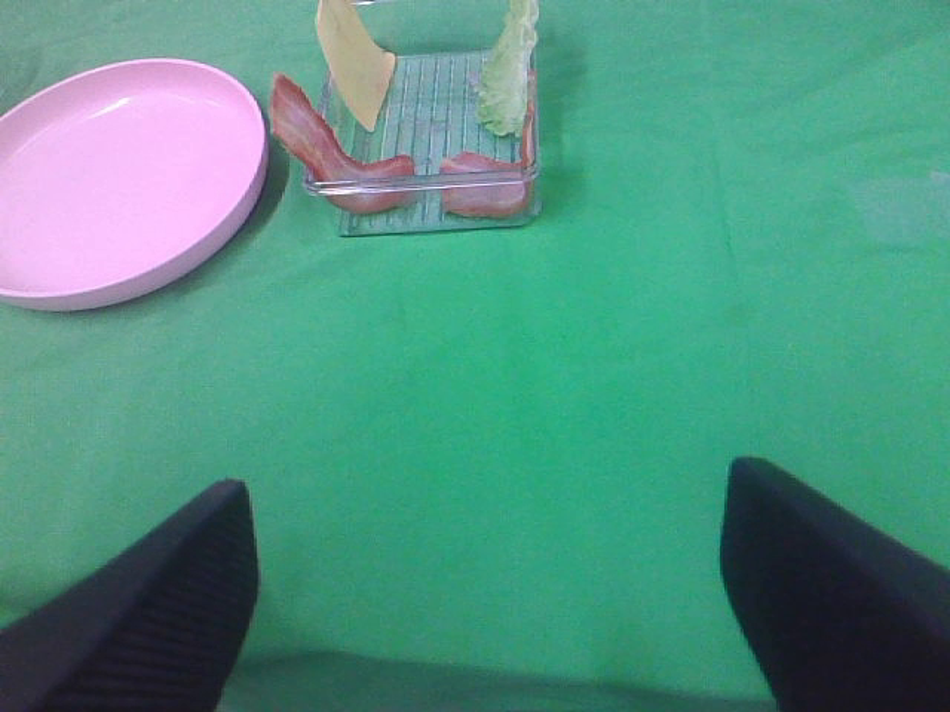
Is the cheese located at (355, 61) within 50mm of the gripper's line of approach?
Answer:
Nope.
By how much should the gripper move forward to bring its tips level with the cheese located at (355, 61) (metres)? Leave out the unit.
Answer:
0.422
